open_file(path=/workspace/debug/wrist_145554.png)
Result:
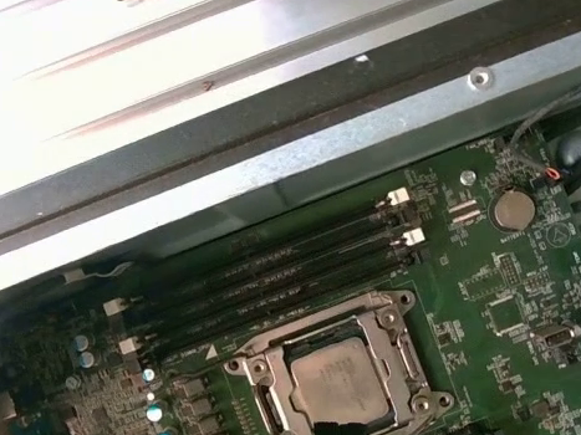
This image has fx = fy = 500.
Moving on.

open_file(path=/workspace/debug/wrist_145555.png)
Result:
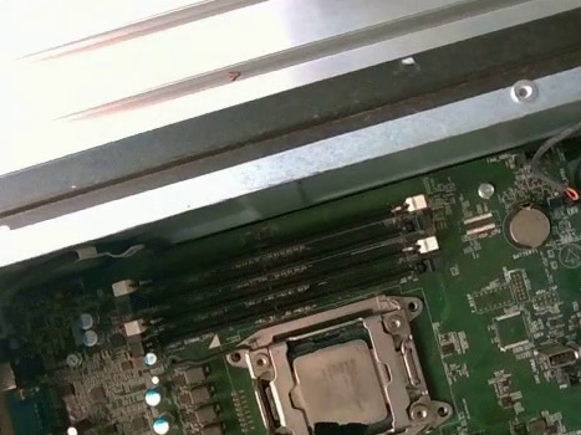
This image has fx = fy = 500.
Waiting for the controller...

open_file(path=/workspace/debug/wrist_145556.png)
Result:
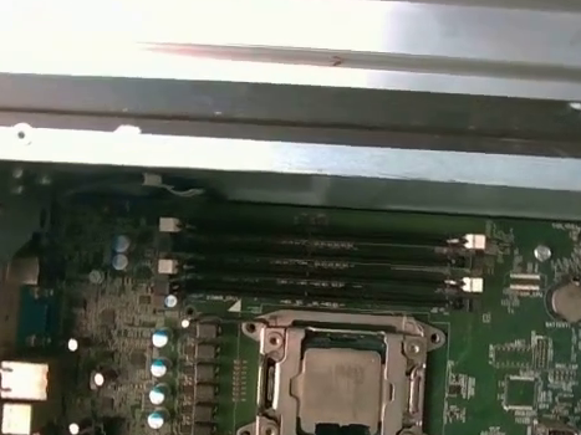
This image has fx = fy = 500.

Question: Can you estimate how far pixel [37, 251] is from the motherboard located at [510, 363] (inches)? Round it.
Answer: Roughly 9 in

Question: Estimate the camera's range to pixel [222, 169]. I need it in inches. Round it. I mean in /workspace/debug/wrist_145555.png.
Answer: Roughly 4 in

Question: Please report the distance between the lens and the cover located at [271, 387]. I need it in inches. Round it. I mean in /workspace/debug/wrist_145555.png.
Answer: Roughly 9 in

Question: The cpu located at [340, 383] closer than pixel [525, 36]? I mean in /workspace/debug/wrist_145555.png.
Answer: No

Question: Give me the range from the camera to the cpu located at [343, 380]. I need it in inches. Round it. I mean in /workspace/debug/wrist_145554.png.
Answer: Roughly 9 in

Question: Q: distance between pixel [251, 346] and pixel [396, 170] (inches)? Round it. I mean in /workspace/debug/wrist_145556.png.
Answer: Roughly 7 in

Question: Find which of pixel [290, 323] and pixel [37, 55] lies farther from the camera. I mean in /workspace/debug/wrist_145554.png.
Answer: Pixel [37, 55]

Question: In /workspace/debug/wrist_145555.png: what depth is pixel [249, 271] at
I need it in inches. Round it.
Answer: Roughly 10 in

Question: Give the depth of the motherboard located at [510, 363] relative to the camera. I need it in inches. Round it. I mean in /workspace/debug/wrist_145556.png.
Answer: Roughly 10 in

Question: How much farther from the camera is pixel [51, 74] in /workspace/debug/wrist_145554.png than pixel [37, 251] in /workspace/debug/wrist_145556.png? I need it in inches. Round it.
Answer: 2 in

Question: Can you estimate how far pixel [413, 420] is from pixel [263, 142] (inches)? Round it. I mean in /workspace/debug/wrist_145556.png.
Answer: Roughly 7 in

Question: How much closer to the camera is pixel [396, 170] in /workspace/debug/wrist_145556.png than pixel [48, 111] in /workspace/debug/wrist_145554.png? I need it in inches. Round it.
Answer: 7 in

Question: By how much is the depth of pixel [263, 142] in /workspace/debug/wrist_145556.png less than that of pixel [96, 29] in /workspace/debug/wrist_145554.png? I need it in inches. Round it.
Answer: 7 in

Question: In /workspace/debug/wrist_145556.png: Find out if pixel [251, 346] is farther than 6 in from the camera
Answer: Yes

